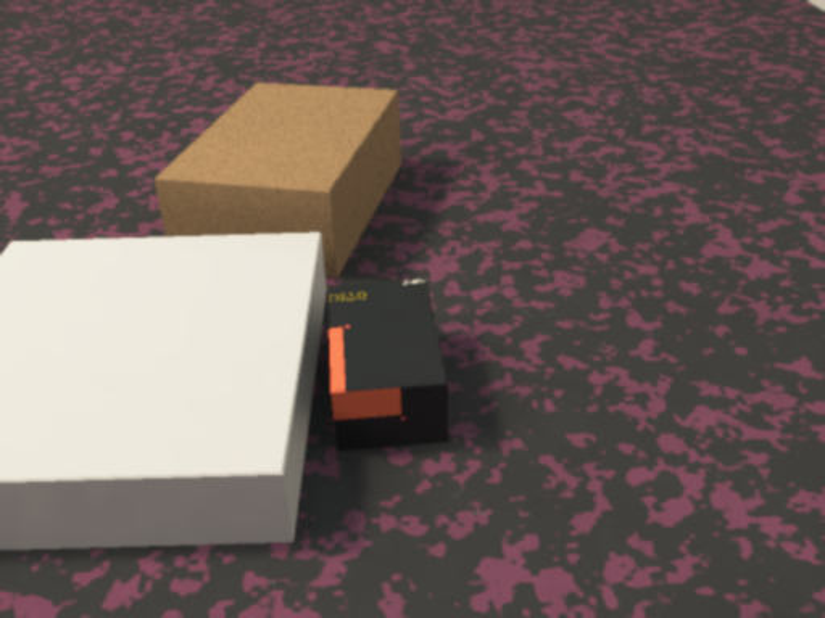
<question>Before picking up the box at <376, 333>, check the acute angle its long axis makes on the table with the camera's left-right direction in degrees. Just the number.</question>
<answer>85</answer>
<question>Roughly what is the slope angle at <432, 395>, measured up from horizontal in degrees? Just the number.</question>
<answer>90</answer>
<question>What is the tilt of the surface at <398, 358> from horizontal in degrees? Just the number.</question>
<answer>0</answer>
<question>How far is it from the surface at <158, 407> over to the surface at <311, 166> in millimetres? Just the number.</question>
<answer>183</answer>
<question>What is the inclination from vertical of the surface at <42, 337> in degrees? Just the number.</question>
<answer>90</answer>
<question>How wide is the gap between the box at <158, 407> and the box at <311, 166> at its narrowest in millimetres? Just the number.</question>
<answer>12</answer>
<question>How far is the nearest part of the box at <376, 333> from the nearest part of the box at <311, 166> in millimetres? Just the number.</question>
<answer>57</answer>
